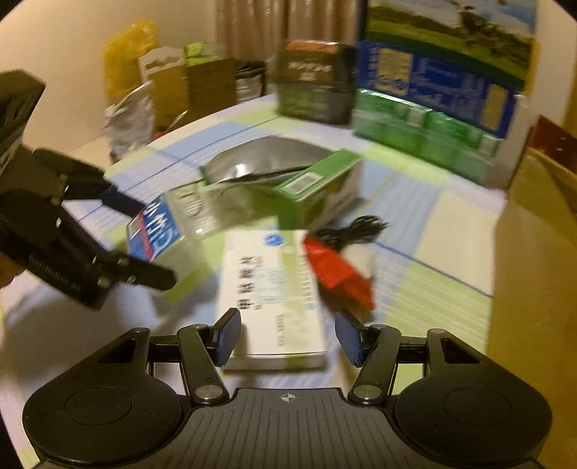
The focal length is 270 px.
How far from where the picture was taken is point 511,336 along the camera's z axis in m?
0.14

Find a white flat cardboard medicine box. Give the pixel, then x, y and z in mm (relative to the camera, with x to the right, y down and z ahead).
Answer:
(272,294), at (-10, 31, 190)

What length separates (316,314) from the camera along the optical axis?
178 mm

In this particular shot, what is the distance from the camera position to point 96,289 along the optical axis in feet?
0.39

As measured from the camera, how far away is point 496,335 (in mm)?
167

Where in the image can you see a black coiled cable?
[355,229]

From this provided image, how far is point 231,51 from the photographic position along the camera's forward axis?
1501 millimetres

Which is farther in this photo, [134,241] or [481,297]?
[481,297]

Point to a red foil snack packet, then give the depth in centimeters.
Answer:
(337, 272), 18.9 centimeters

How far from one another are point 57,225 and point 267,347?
0.14m

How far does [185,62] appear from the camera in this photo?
1.18 meters

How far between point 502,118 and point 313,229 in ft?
1.17

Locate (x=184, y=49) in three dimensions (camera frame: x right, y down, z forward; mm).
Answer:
(-582, -1131, 1139)

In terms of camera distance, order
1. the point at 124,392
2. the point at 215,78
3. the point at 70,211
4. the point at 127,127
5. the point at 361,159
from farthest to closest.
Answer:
the point at 215,78 → the point at 127,127 → the point at 70,211 → the point at 361,159 → the point at 124,392

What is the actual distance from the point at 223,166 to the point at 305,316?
0.595 feet

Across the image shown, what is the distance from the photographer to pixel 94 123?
1.20 metres

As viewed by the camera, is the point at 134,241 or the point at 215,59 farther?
the point at 215,59

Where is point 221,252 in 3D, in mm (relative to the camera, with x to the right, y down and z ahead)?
(-63, 2, 255)

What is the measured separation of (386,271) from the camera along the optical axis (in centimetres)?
24.2

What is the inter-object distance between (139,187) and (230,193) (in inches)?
6.80
